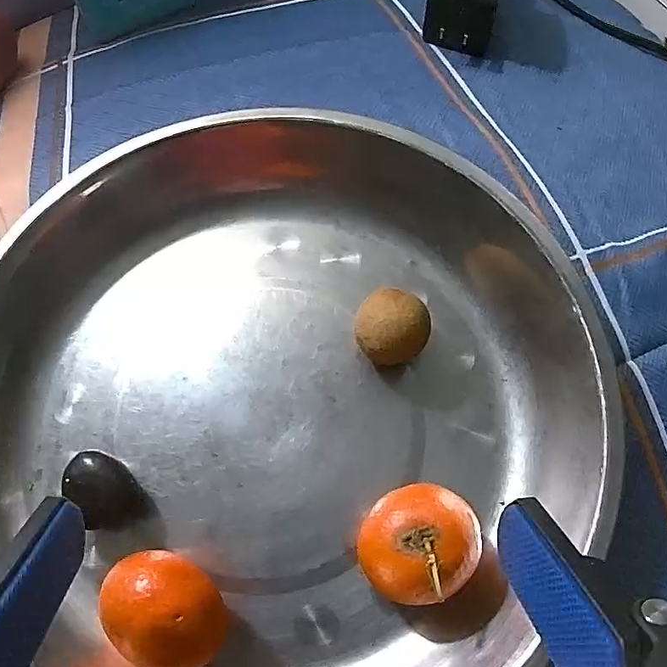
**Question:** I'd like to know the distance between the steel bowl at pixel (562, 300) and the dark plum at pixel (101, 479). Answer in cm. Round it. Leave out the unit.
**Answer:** 16

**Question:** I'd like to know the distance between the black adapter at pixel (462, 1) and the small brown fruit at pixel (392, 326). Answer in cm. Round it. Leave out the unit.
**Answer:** 18

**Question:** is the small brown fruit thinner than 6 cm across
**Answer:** Yes.

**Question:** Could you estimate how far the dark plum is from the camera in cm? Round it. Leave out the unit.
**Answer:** 15

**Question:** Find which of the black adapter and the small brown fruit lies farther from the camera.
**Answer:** black adapter

